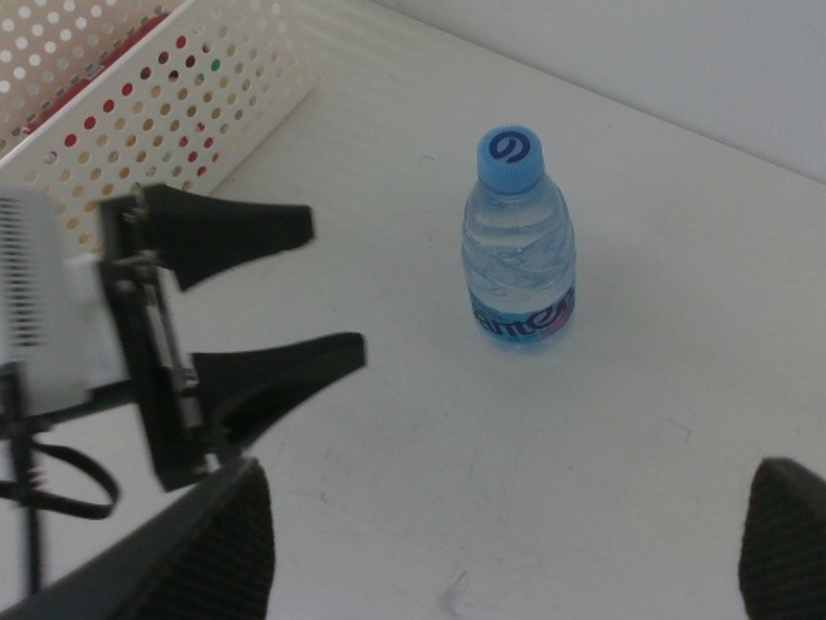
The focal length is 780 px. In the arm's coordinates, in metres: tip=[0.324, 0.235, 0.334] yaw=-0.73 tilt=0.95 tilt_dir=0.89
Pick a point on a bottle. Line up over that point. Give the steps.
Bottle: pixel (520, 250)
Where the gripper would land: below the image
Gap right in the image ≈ 0.007 m
Gap up in the image ≈ 0.217 m
Image right, in the arm's axes = (cos(yaw), sin(yaw)) = (cos(-0.73), sin(-0.73)) = (0.745, -0.667)
Image up, in the arm's axes = (-sin(yaw), cos(yaw)) = (0.667, 0.745)
Move = gap right × image right + gap up × image up = 0.007 × (0.745, -0.667) + 0.217 × (0.667, 0.745) = (0.150, 0.157) m
New position = tip + move = (0.324, 0.235) + (0.150, 0.157) = (0.474, 0.392) m
Length of the move = √(0.150² + 0.157²) = 0.217 m
Lined up already (within 0.02 m)? 0.217 ≥ 0.02, so no
